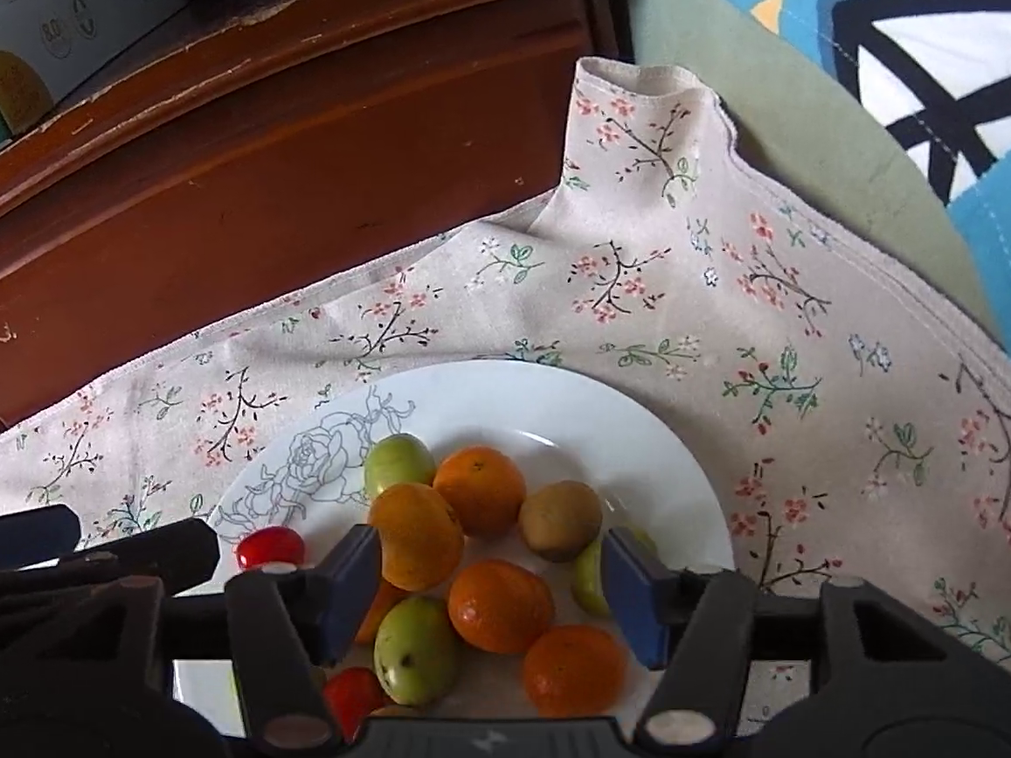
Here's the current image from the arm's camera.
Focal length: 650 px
Compared with 5 cm, is the brown fruit at (562,515) narrower?
A: No
B: Yes
B: Yes
Quick one: the orange at (498,606) wider than 2.1 cm?
A: Yes
B: No
A: Yes
Image question: is the orange at (498,606) up or down from the white plate at (562,424)?
A: up
B: down
B: down
Considering the location of the brown fruit at (562,515), what displacement along the camera's left/right, up/down and forward/back would the orange at (498,606) need to reach it?
A: 2.1 cm right / 2.3 cm up / 2.2 cm forward
B: 2.1 cm left / 2.3 cm up / 2.2 cm forward
C: 2.1 cm left / 2.3 cm down / 2.2 cm forward
D: 2.1 cm right / 2.3 cm down / 2.2 cm forward
A: 2.1 cm right / 2.3 cm up / 2.2 cm forward
